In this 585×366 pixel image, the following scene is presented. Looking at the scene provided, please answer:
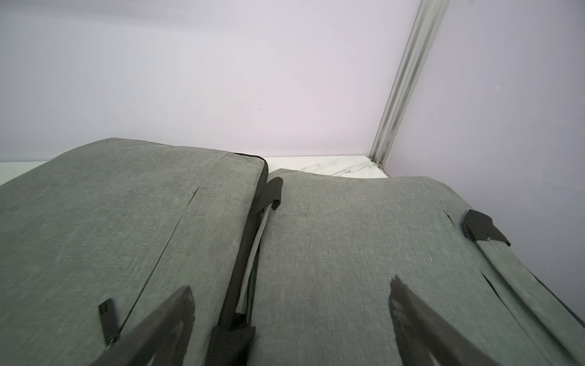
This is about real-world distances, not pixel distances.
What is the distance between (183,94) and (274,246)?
1.072 ft

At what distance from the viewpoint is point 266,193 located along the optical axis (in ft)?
0.867

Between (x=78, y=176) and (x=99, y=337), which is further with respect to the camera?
(x=78, y=176)

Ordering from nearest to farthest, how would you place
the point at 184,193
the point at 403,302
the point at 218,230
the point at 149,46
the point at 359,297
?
the point at 403,302, the point at 359,297, the point at 218,230, the point at 184,193, the point at 149,46

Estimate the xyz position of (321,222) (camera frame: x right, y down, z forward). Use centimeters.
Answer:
(3.8, 4.6, 24.0)

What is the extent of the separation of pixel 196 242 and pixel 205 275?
0.033 meters

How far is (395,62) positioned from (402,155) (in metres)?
0.187

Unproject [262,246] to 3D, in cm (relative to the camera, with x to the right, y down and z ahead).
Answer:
(-2.8, 6.3, 21.1)

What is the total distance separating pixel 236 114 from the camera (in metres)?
0.416

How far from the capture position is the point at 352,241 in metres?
0.223

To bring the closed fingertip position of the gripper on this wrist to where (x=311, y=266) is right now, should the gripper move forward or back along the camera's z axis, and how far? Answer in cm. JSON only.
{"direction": "forward", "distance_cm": 9.7}

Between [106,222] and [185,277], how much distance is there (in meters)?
0.098

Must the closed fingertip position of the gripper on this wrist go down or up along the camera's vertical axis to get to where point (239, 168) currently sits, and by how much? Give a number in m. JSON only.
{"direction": "up", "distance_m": 0.068}

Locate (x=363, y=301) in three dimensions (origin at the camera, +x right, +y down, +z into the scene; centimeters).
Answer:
(6.4, 9.6, 17.5)

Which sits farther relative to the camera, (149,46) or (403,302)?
(149,46)

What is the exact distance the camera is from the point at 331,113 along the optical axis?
1.499 feet

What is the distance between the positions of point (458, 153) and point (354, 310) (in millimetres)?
335

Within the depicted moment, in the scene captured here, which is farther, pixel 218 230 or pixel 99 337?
pixel 218 230

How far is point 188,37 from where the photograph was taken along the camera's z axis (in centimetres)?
33.6

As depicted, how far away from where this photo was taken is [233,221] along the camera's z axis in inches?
8.82

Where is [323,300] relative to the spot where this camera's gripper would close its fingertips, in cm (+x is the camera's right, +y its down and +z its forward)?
(2.8, 4.2, 7.5)

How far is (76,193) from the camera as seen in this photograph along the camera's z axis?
0.717ft

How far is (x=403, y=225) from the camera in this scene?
0.810 ft

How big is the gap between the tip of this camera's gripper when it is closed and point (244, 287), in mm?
96

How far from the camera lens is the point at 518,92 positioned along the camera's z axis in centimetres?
27.1

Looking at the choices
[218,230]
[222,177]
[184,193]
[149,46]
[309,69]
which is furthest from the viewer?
[309,69]

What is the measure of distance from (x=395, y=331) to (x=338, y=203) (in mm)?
185
